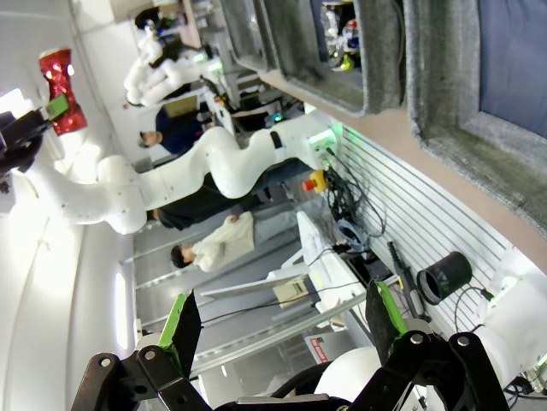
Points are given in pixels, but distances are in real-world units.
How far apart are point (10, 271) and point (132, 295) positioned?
1842 mm

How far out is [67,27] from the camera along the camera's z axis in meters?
3.316

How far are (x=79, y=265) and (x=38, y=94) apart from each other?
1.759 m

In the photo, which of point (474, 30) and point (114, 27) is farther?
point (114, 27)

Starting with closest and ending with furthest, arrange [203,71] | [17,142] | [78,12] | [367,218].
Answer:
1. [17,142]
2. [367,218]
3. [203,71]
4. [78,12]

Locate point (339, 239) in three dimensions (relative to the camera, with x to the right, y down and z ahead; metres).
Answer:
(0.250, 0.096, 1.136)

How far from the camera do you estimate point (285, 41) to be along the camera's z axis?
54.1 centimetres

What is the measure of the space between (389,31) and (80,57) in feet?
16.155

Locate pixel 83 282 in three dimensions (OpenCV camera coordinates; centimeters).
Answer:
(-165.9, 60.4, 234.6)

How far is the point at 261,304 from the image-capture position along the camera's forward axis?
344.8 cm

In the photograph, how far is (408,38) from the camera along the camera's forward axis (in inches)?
9.47

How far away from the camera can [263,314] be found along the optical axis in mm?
3382

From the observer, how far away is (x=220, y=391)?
2529 mm

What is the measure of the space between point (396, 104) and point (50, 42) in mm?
4303

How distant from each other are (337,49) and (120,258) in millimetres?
3584

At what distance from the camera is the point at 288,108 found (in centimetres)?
269.9

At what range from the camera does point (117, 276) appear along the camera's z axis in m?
3.060

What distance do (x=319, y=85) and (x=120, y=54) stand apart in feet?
14.884

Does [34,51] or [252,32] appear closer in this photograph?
[252,32]

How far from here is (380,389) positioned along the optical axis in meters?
0.074

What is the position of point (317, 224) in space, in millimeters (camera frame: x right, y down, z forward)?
(182, 46, 1241)

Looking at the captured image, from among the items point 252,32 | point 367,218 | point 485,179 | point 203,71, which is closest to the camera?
point 485,179

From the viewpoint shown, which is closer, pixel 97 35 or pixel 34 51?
pixel 34 51
